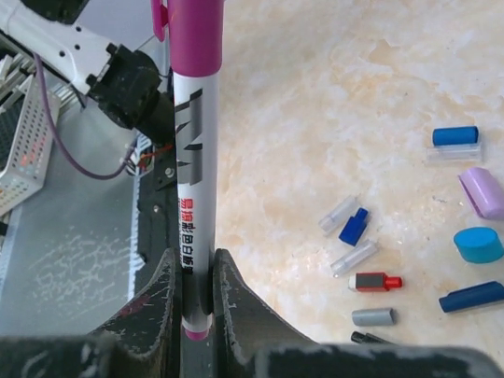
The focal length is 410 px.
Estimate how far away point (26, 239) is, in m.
0.758
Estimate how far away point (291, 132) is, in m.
0.465
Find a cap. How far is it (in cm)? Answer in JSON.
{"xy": [488, 199], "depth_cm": 28.5}
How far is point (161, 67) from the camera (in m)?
0.727
